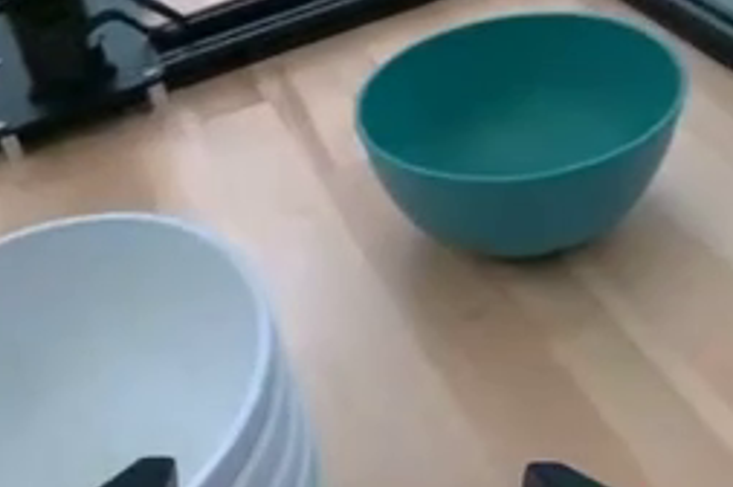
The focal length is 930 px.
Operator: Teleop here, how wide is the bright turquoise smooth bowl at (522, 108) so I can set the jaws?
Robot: about 5.6 inches
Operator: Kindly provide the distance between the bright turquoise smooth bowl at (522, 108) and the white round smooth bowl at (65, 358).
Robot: about 12.1 inches
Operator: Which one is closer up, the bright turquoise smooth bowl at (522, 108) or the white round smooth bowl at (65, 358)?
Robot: the white round smooth bowl
